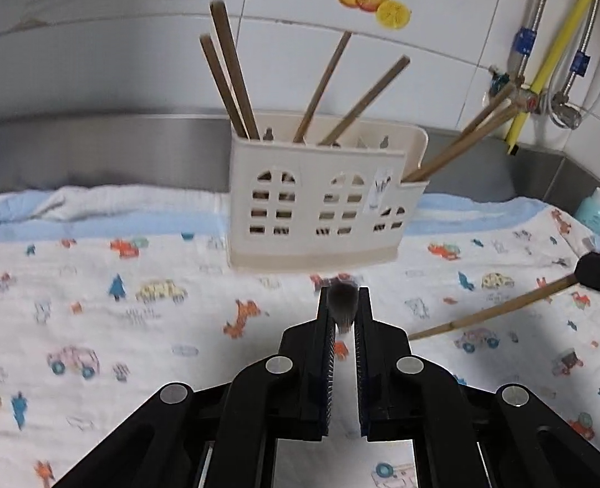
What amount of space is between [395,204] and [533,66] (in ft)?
1.229

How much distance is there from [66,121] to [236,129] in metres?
0.232

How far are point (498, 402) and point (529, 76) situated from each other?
22.48 inches

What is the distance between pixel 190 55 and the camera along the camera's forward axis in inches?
12.62

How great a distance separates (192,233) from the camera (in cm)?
37.1

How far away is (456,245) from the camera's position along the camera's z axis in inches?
16.86

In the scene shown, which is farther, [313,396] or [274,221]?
[274,221]

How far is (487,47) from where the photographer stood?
14.69 inches

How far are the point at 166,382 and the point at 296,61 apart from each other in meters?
0.350

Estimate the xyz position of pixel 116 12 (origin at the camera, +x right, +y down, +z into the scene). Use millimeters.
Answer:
(-207, -234, 263)

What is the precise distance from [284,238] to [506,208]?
0.443 m

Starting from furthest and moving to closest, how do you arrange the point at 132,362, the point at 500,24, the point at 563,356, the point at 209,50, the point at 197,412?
the point at 500,24 → the point at 563,356 → the point at 132,362 → the point at 209,50 → the point at 197,412

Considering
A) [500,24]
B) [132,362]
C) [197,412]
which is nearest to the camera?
[197,412]

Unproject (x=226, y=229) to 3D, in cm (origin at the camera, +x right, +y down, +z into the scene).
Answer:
(-8.4, -1.5, 38.4)

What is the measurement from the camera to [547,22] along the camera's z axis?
34.3 cm

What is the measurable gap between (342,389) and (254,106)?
1.038 feet

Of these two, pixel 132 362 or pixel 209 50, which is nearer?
pixel 209 50

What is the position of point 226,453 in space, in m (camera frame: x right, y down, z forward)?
(-0.016, 0.042, 0.057)

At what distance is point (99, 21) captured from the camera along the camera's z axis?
0.263 metres

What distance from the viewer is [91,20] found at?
0.259m

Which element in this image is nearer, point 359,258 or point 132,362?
point 132,362

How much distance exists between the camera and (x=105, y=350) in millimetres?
245

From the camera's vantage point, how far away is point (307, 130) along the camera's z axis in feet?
1.007
